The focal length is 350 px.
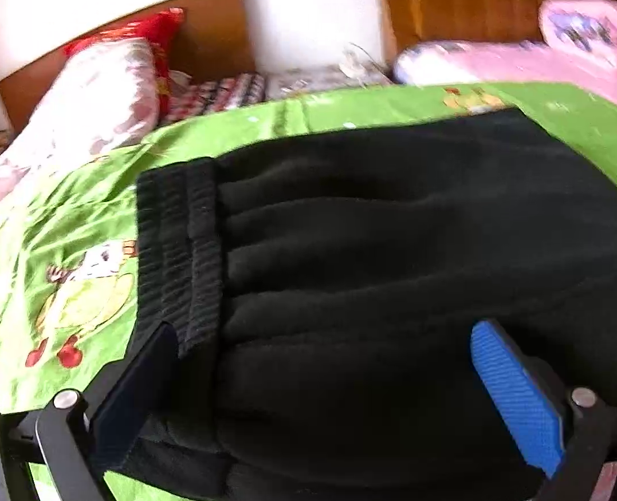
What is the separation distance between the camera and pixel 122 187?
1.270ft

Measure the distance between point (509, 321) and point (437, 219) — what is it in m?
0.075

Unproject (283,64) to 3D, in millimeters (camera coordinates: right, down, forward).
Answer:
(-126, -866, 1501)

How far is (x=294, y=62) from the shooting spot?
1.497 m

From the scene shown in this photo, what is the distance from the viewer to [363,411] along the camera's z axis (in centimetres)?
9.5

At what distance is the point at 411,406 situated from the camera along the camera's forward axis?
95mm

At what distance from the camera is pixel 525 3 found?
1.158m

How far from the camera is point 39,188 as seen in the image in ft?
1.311

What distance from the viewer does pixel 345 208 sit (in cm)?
17.2

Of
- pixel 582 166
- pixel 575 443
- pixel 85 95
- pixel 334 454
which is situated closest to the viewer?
pixel 575 443

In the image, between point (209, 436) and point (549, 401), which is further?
point (209, 436)

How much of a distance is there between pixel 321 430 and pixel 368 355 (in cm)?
2.8

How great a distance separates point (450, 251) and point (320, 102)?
1.401 feet

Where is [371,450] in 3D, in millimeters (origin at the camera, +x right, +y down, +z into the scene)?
(17, 58, 89)

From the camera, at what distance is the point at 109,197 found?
0.371 metres

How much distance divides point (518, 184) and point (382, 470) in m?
0.178

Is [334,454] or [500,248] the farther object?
[500,248]

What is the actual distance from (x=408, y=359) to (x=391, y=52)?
1.609 meters

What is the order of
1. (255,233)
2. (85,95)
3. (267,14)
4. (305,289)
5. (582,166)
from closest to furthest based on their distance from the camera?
1. (305,289)
2. (255,233)
3. (582,166)
4. (85,95)
5. (267,14)

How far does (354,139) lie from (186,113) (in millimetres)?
1147

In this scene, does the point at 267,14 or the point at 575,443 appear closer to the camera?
the point at 575,443

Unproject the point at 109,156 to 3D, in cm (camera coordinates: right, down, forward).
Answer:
(-29.1, -13.1, 44.5)

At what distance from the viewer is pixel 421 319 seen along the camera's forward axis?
11.4 centimetres
